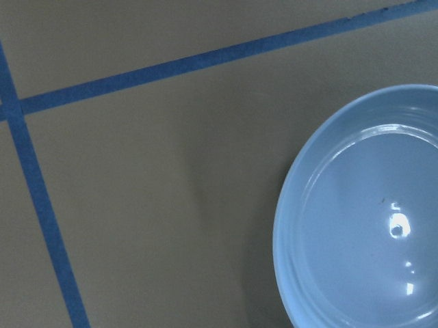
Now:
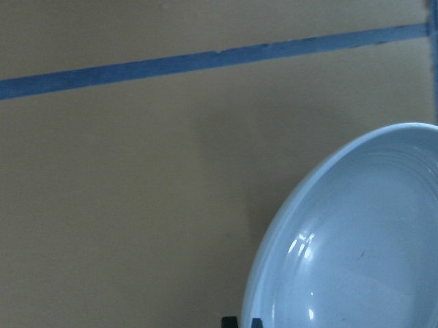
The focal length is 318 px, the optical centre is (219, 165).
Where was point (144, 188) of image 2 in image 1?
[301, 134]
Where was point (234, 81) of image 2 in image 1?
[364, 40]
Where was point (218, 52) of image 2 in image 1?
[350, 18]
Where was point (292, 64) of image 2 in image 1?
[410, 22]
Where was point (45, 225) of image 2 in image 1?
[230, 167]
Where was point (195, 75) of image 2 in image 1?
[333, 38]
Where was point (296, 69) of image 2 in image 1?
[414, 26]
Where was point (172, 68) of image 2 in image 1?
[315, 34]
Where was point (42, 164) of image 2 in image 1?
[225, 118]
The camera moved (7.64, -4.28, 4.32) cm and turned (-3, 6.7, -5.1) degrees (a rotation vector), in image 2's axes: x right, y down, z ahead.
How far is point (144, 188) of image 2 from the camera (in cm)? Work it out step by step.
Same point in image 1: (301, 134)
Lens distortion: small
With the camera's turn undone = (301, 134) rotated by (3, -6.7, 5.1) degrees = (266, 124)
Disparity in x = 266 - 144 = 122 px
Pixels from centre = 266 - 219 = 47 px
Depth = (focal length * move right - pixels from centre * move ahead) / disparity = (318 * 7.64 - 47 * 4.32) / 122 = (2429.52 - 203.04) / 122 = 2226.48 / 122 = 18.2 cm
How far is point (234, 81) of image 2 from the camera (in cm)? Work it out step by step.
Same point in image 1: (364, 40)
Lens distortion: small
With the camera's turn undone = (364, 40) rotated by (3, -6.7, 5.1) degrees = (334, 38)
Disparity in x = 334 - 234 = 100 px
Pixels from centre = 334 - 219 = 115 px
Depth = (focal length * move right - pixels from centre * move ahead) / disparity = (318 * 7.64 - 115 * 4.32) / 100 = (2429.52 - 496.8) / 100 = 1932.72 / 100 = 19.3 cm
